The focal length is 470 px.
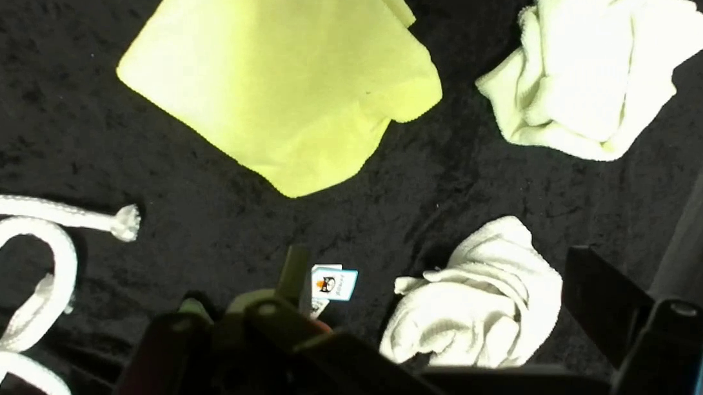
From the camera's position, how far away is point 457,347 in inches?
16.99

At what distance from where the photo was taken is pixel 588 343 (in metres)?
0.551

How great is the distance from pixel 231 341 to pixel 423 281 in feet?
1.169

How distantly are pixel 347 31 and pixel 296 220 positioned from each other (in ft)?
0.545

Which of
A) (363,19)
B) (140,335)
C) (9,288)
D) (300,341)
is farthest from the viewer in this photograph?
(140,335)

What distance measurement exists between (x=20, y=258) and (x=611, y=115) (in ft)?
1.524

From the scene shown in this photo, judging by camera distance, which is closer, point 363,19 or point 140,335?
point 363,19

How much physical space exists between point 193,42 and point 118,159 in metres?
0.116

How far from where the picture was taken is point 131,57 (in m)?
0.307

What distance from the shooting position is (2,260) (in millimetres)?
365

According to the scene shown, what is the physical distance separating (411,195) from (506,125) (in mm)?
100

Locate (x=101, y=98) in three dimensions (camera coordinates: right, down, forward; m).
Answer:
(-0.178, -0.071, 0.336)

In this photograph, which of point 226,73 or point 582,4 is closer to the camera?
point 226,73

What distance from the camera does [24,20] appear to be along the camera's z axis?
30.8 centimetres

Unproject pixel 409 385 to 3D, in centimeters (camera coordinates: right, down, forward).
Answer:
(1.0, 3.3, 8.2)

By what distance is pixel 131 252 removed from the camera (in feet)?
1.268

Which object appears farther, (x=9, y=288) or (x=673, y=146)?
(x=673, y=146)

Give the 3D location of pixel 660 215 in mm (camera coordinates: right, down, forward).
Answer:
(321, 19, 493)

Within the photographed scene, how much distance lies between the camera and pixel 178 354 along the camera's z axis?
0.318 ft

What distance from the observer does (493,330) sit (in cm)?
42.1

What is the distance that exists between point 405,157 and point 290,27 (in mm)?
151

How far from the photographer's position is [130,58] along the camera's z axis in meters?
0.307

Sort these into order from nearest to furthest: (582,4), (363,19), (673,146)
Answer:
(363,19) < (582,4) < (673,146)
